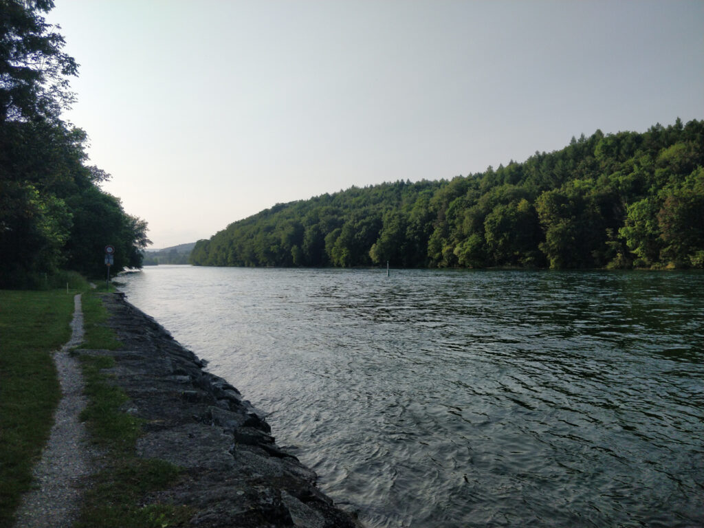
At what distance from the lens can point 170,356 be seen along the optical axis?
48.6 ft

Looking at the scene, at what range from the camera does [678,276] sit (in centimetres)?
5144

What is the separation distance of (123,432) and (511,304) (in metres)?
28.9

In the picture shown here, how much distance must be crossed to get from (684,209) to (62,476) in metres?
87.4

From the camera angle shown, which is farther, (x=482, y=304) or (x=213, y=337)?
(x=482, y=304)

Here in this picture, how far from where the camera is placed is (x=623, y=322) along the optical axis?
2241 centimetres

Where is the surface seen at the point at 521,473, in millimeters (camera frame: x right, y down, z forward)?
(3281, 4053, 8102)

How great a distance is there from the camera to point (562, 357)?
628 inches

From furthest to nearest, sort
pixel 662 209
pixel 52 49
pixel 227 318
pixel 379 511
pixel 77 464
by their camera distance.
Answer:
pixel 662 209
pixel 227 318
pixel 52 49
pixel 379 511
pixel 77 464

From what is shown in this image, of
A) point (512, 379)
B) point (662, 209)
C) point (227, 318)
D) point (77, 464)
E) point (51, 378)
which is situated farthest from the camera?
point (662, 209)

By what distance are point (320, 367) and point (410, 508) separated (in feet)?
29.8

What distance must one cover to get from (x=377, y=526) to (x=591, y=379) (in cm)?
974

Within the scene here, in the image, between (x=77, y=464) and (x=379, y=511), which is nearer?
(x=77, y=464)

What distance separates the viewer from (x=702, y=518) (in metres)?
6.54

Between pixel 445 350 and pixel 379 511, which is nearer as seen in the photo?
pixel 379 511

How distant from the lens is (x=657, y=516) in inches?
262

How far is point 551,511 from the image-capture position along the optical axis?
6910 mm

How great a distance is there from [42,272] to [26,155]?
67.5 ft

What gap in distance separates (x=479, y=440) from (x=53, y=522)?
26.2 ft

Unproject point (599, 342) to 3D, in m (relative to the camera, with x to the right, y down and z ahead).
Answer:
(10.73, 3.39, 18.17)

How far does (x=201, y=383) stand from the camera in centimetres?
1236

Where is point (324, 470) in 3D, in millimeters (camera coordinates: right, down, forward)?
(-553, 4208, 8523)

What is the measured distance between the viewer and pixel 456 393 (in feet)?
41.0
